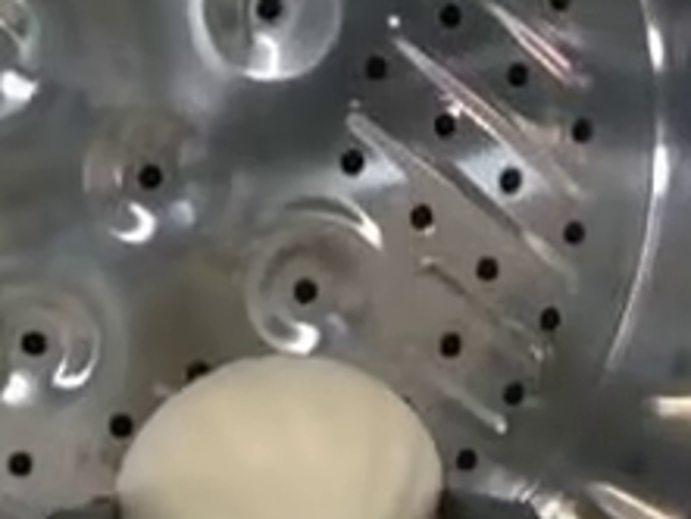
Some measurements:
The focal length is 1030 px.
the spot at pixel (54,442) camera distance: 26.0 centimeters
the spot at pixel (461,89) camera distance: 27.6 centimeters
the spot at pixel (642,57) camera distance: 28.4 centimeters
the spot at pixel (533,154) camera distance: 28.3 centimeters
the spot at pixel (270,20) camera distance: 25.9 centimeters
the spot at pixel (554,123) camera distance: 28.4 centimeters
